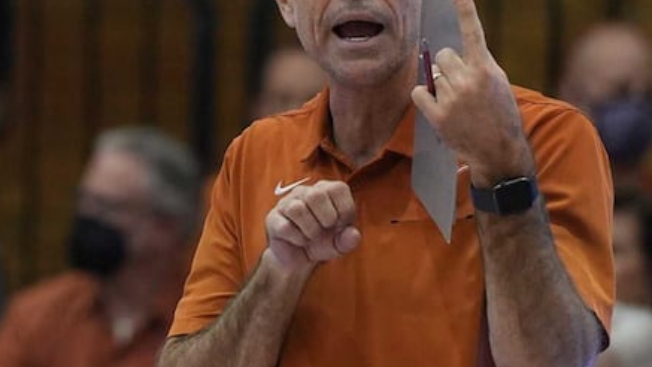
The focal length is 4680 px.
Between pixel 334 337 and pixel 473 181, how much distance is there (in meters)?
0.42

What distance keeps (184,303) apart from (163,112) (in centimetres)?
1000

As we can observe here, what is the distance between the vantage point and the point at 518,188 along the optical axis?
5.66m

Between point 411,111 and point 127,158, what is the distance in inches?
246

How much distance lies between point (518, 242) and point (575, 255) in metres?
0.35

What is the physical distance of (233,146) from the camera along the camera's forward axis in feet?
21.1

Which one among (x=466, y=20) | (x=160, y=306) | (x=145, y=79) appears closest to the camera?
(x=466, y=20)

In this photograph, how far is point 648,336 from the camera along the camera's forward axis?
1063 cm

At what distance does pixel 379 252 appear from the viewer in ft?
19.9

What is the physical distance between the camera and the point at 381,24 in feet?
19.6

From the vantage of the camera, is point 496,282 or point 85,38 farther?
point 85,38

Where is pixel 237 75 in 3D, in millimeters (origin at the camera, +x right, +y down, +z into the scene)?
(-311, -382, 16536)

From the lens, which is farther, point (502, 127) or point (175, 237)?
point (175, 237)

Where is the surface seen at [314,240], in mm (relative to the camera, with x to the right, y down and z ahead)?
(-15, 71, 5759)

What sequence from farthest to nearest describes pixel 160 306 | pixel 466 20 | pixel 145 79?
pixel 145 79 → pixel 160 306 → pixel 466 20

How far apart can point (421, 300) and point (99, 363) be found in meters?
6.10

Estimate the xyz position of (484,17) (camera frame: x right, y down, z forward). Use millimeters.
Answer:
(508, -534, 15031)

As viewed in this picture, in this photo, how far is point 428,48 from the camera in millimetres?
5854

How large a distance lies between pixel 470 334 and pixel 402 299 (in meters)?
0.10

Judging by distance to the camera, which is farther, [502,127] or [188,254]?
[188,254]

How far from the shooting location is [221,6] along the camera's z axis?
54.8ft

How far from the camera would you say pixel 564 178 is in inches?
241

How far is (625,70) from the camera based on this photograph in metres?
12.9
